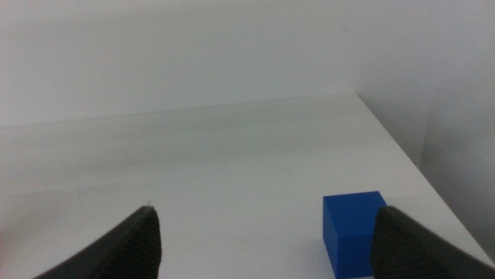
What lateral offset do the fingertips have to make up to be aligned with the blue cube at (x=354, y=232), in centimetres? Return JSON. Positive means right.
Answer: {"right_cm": 7.6}
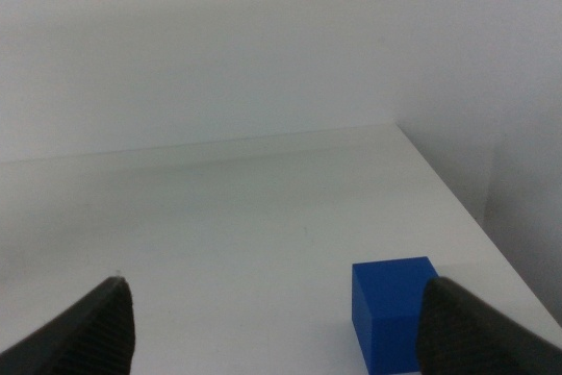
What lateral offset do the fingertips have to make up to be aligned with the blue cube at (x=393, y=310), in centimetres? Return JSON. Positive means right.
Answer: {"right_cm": 7.6}
